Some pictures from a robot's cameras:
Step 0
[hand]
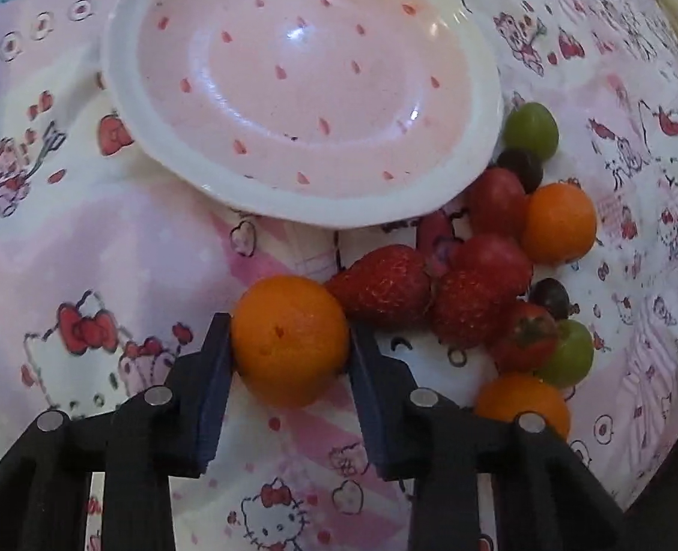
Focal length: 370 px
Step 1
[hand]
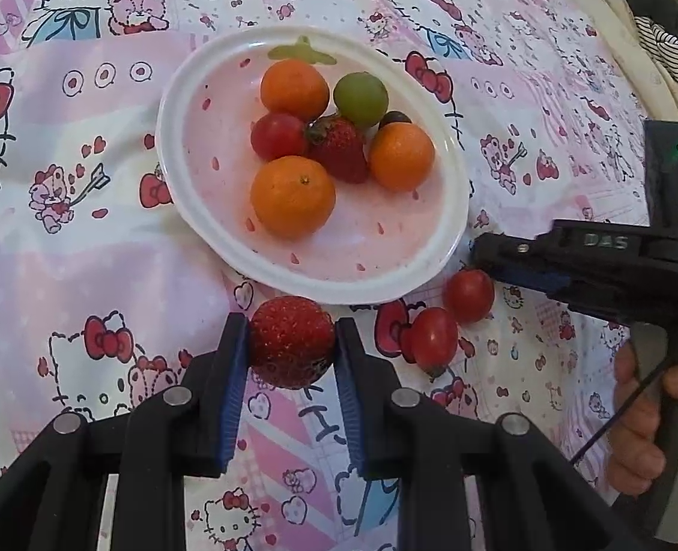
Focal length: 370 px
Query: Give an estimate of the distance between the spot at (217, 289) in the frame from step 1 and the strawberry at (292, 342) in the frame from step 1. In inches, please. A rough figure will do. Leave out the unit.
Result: 3
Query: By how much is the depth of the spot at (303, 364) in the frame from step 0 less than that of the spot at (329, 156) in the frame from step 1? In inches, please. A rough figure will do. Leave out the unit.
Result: 4
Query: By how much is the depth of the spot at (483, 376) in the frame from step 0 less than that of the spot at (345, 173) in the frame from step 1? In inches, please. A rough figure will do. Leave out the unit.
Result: 3
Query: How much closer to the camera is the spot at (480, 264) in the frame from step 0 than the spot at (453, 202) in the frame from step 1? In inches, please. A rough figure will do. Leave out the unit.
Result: 3
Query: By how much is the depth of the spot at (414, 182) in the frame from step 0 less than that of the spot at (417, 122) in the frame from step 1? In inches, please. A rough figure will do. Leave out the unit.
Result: 4
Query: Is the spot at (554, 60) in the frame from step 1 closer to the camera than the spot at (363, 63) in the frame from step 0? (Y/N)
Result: N.
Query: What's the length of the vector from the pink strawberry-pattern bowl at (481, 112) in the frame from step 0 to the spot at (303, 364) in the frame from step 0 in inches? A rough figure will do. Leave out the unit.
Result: 6
